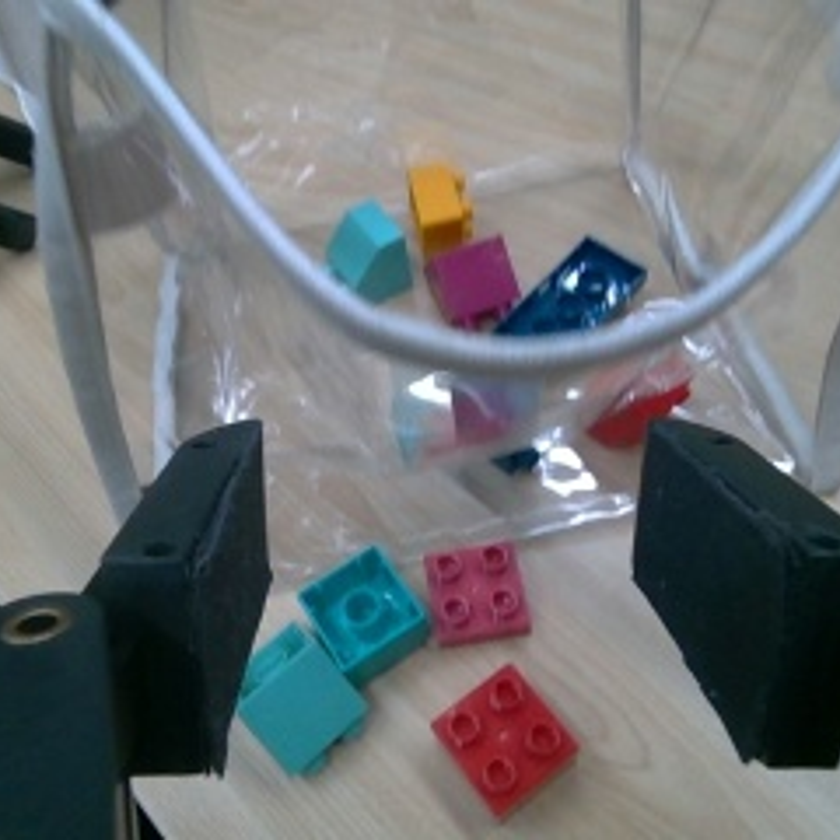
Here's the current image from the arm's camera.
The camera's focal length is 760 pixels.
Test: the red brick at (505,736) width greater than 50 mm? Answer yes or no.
No
